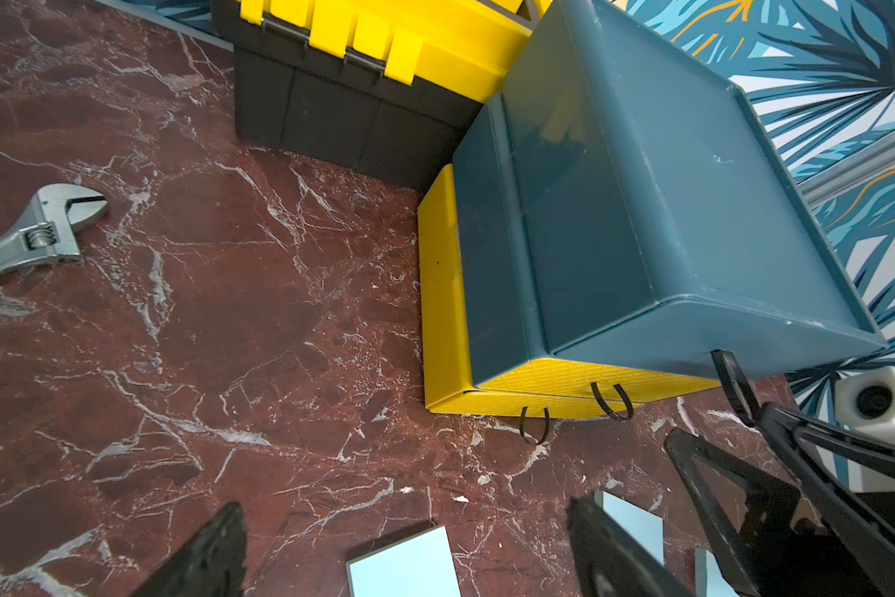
[request] How much up or down, in gripper terms, separates the jaws' aim from the blue sticky note at pixel (403, 579)?
(a) 19.2 cm down
(b) 19.2 cm up
[reply] (a)
[request] How far must the end effector move forward until its tips are level with the yellow toolbox at pixel (550, 383)?
(a) 13.6 cm
(b) 4.0 cm
(c) 9.0 cm
(d) 6.0 cm
[reply] (a)
[request] To get my fingers lined up with the orange-handled wrench at pixel (63, 207), which way and how far do I move sideways?
(a) 24.1 cm right
(b) 24.1 cm left
[reply] (b)
[request] tcp to the blue sticky note at pixel (403, 579) along the approach axis, how far
(a) 23.3 cm
(b) 9.0 cm
(c) 14.5 cm
(d) 37.6 cm
[reply] (b)
[request] lateral offset of the blue sticky note at pixel (403, 579) from the gripper fingers? Answer in cm.
[reply] 0.3 cm left
[request] In the eye-in-hand camera, how far vertically is the orange-handled wrench at pixel (63, 207) from the gripper's approach line?
(a) 2.8 cm up
(b) 2.8 cm down
[reply] (a)
